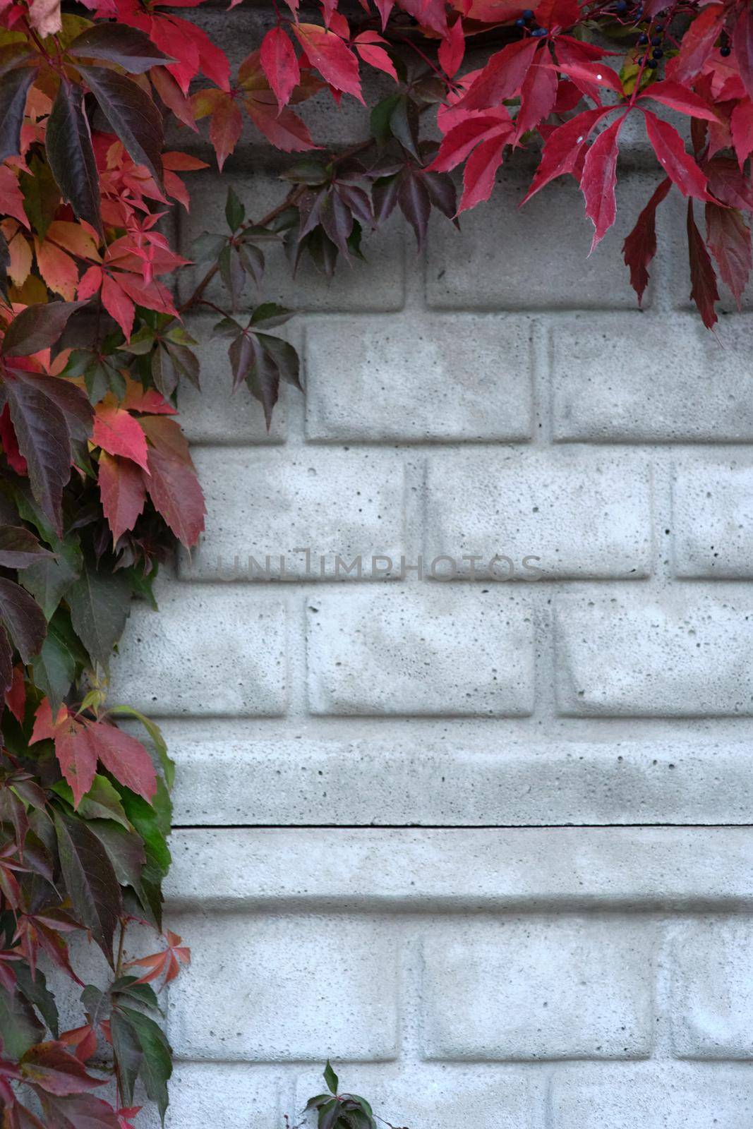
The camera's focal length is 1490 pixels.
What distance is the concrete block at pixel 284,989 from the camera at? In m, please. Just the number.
1.164

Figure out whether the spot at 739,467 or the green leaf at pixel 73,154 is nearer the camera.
green leaf at pixel 73,154

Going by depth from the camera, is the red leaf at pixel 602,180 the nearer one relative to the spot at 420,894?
Yes.

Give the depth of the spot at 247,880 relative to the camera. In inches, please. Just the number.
45.3

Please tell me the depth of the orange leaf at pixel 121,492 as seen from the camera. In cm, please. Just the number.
108.2

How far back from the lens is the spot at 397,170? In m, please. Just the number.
1.100

